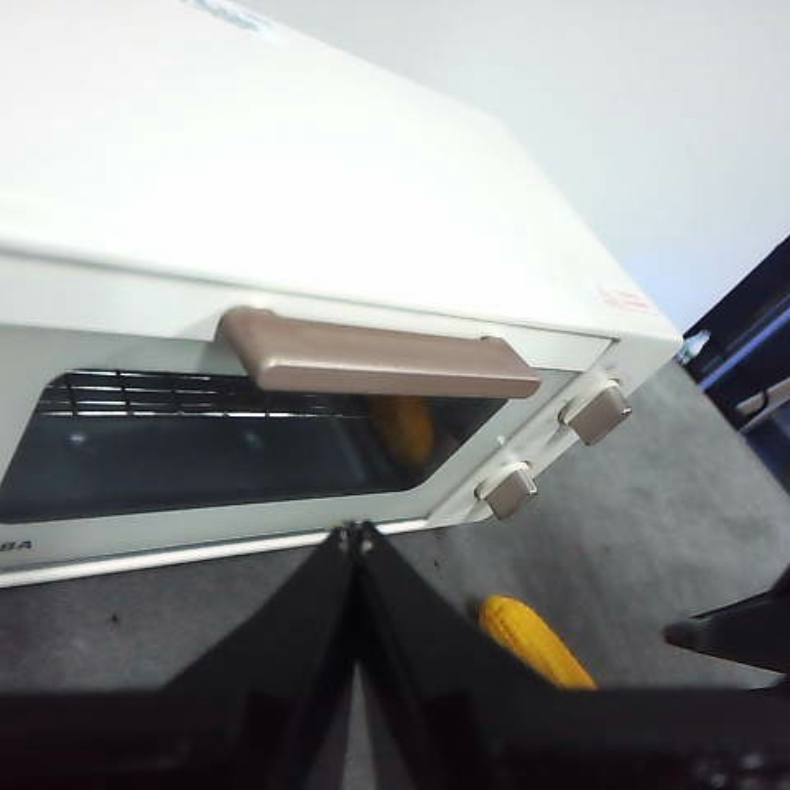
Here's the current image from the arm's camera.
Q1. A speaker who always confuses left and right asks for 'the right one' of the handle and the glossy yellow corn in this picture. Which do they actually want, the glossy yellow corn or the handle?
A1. the handle

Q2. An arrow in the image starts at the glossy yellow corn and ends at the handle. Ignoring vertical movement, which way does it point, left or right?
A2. left

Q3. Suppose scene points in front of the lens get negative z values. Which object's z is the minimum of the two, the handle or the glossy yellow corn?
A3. the glossy yellow corn

